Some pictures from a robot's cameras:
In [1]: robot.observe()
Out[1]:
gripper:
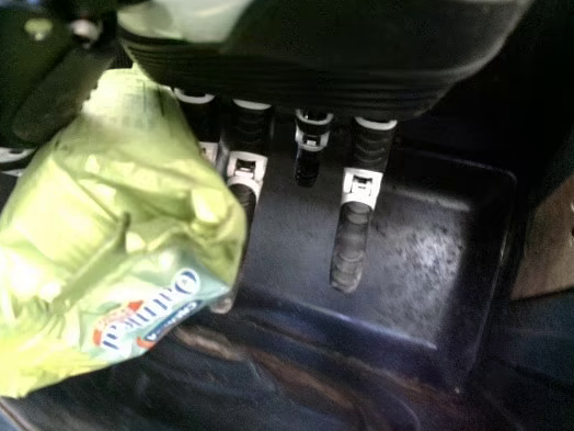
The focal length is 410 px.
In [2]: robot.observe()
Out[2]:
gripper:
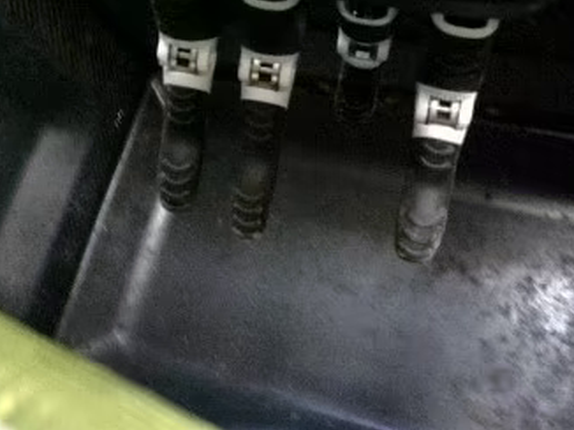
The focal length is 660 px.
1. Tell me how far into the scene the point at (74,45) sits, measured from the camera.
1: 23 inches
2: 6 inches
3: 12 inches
3
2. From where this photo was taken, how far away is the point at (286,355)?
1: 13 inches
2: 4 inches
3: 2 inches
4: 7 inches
1
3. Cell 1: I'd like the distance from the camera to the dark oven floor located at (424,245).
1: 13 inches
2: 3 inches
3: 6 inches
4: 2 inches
1
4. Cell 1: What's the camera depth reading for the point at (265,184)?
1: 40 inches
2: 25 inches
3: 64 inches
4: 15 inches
4
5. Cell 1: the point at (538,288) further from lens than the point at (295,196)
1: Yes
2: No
2
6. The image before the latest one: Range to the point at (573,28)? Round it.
5 inches
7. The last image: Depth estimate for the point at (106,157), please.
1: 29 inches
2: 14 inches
2
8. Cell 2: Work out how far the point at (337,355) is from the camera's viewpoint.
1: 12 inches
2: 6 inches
1
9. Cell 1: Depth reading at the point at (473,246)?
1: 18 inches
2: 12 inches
2
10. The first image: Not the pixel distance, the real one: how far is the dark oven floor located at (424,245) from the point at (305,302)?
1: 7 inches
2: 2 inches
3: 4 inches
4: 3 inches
3
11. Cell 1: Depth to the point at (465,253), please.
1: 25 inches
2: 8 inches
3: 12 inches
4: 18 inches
3
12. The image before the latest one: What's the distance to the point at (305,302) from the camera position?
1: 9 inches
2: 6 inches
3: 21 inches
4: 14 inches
4
